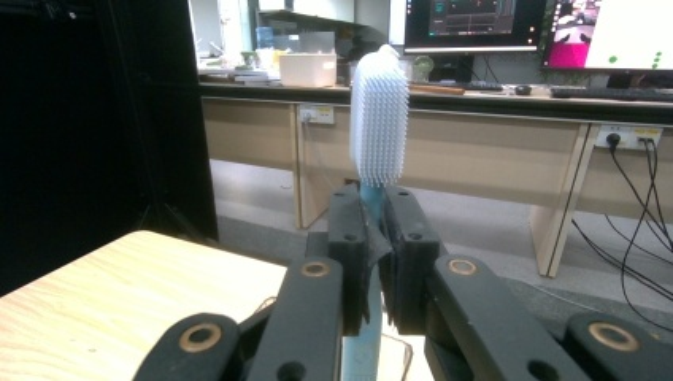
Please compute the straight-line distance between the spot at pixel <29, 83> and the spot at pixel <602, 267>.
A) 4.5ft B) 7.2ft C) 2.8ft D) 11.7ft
B)
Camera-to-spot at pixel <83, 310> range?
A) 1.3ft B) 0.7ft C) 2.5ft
A)
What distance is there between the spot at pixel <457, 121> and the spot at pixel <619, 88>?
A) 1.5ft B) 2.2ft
B)
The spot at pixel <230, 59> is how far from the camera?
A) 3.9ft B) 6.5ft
B)
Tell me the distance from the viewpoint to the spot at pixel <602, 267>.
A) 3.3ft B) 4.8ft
B)
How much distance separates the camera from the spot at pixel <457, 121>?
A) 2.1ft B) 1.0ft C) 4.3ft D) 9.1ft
C)
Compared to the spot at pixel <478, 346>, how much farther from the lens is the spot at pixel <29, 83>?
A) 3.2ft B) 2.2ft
A)
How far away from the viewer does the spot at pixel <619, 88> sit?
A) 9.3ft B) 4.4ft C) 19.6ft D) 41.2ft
B)
